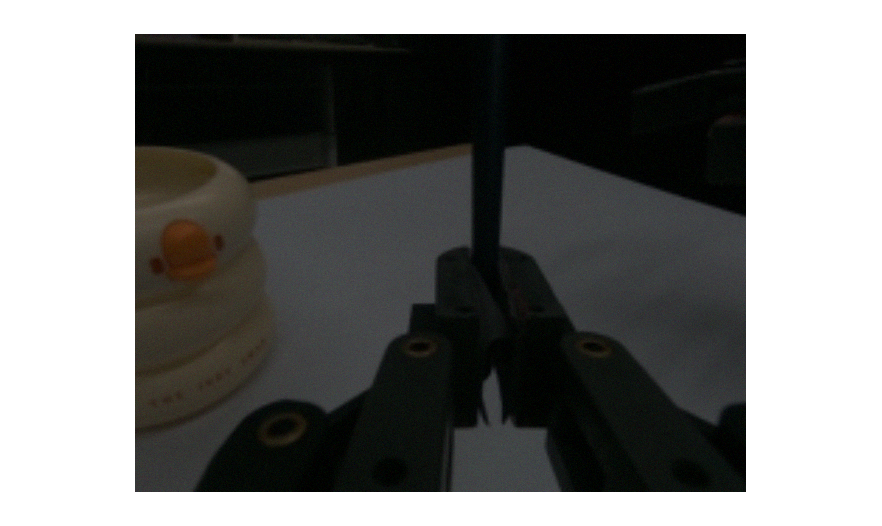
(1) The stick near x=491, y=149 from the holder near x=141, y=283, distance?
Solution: It comes to 0.130 m.
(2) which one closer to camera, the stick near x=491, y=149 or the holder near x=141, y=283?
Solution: I'd say the stick.
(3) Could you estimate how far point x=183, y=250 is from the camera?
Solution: About 0.145 m.
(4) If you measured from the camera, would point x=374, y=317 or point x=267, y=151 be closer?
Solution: Pretty sure it's point x=374, y=317.
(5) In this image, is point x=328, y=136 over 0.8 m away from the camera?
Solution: yes
